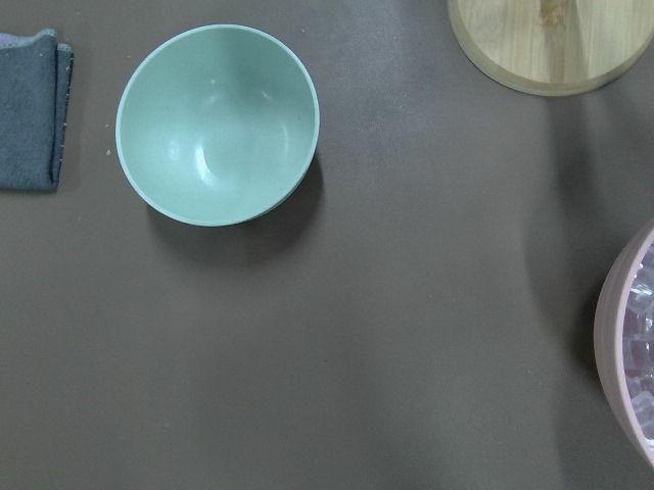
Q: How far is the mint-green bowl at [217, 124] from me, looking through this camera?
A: Approx. 35.4 centimeters.
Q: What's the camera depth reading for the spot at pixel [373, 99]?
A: Approx. 35.3 centimeters.
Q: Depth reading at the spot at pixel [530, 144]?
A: Approx. 33.8 centimeters.
